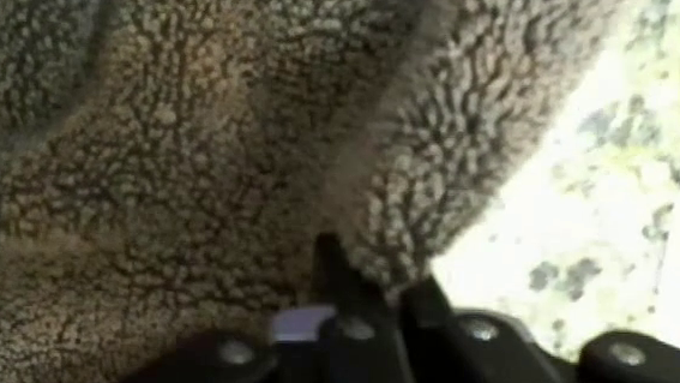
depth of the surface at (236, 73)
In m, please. Approximately 0.169 meters.
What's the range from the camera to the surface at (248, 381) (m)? Approximately 0.114 meters.
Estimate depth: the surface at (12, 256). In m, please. Approximately 0.174 meters.
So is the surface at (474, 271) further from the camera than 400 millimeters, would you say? No.
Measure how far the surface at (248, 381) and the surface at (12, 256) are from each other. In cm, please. Approximately 8.3 centimeters.
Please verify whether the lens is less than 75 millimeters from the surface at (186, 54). No.
